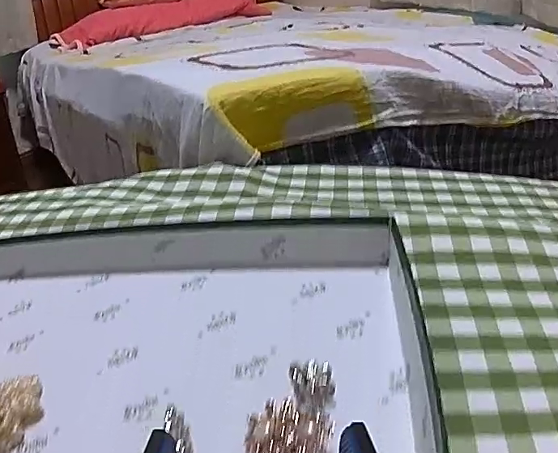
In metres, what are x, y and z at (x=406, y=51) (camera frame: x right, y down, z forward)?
(0.234, -0.330, 0.858)

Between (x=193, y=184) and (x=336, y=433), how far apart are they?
33.6 cm

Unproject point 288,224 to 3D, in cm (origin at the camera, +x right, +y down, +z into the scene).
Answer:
(0.6, -0.1, 31.4)

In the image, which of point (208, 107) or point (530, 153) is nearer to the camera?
point (208, 107)

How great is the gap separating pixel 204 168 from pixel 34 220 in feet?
0.593

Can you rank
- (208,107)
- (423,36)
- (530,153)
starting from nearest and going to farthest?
(208,107) → (530,153) → (423,36)

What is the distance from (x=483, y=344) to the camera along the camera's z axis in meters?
0.247

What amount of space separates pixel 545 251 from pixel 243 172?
0.975ft

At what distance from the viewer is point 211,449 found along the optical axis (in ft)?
0.647

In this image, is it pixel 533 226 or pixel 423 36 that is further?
pixel 423 36

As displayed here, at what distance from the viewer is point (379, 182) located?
0.496 metres

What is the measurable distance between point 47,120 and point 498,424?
5.781 ft

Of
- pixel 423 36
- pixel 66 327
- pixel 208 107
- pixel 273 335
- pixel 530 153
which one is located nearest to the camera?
pixel 273 335

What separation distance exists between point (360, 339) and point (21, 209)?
0.370m

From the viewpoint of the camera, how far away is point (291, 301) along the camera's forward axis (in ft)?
0.950

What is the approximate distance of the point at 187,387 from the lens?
23.2cm

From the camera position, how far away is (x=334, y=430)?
0.201 meters

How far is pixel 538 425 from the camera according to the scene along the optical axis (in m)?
0.193

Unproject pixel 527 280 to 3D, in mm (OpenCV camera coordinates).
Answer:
(164, 29, 298)

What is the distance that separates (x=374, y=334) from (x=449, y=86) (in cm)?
57.5

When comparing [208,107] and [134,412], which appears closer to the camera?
[134,412]

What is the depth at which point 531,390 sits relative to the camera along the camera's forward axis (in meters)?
0.214

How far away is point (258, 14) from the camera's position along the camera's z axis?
217.5 centimetres
